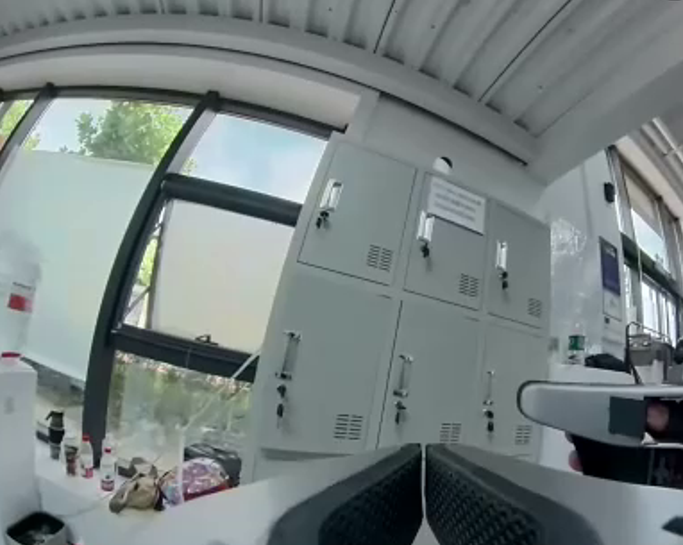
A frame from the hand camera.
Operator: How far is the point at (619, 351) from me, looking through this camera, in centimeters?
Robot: 130.5 cm
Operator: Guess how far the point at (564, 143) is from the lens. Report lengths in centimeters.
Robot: 129.6 cm
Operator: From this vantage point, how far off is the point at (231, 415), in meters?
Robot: 1.298 m
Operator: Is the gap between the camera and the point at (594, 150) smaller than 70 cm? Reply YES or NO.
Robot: NO
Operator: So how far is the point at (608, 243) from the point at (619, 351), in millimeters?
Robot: 940 mm
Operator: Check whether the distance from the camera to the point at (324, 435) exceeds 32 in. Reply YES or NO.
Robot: NO
